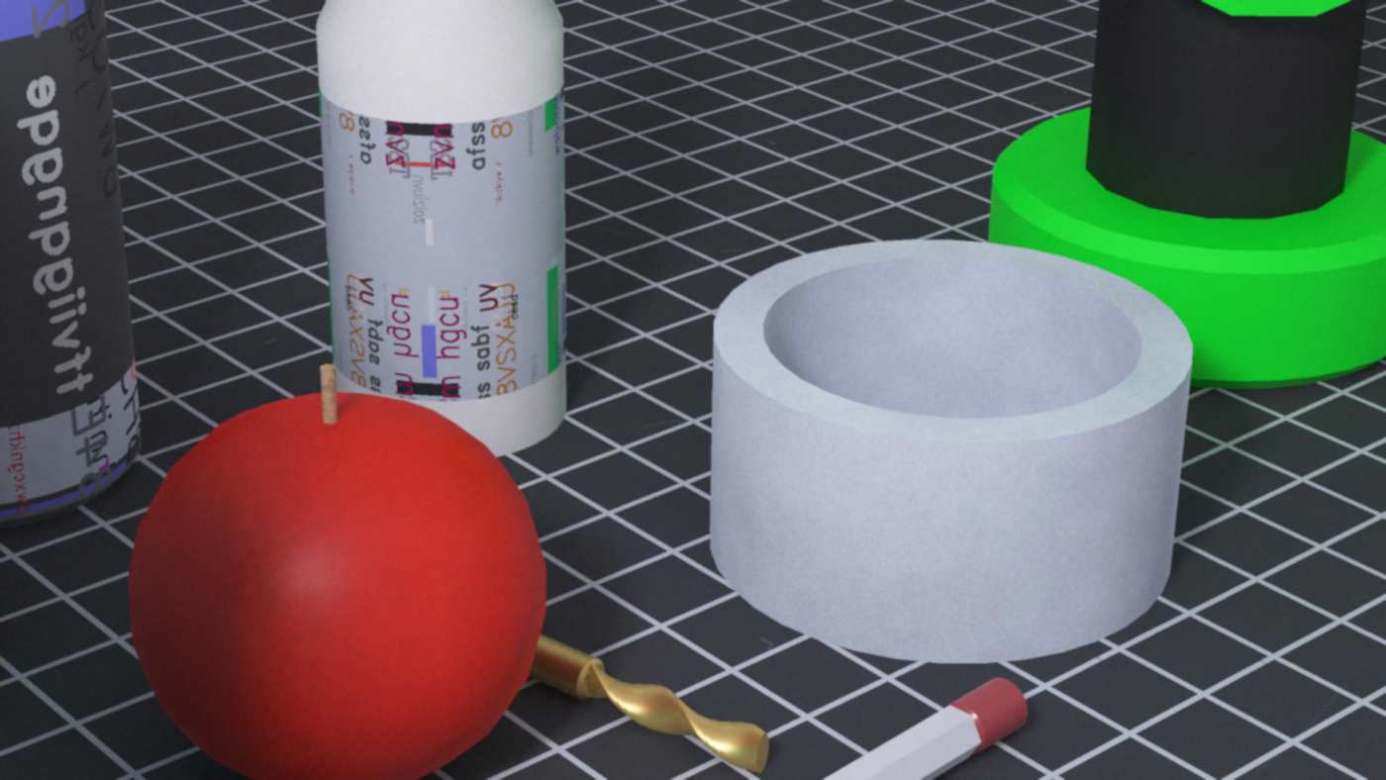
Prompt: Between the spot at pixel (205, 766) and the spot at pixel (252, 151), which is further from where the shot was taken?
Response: the spot at pixel (252, 151)

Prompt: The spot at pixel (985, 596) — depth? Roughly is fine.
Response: approx. 52 centimetres

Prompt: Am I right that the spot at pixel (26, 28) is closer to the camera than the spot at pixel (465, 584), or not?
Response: no

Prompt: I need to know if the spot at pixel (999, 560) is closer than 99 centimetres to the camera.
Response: yes

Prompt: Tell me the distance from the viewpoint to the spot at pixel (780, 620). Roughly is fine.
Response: approx. 54 centimetres

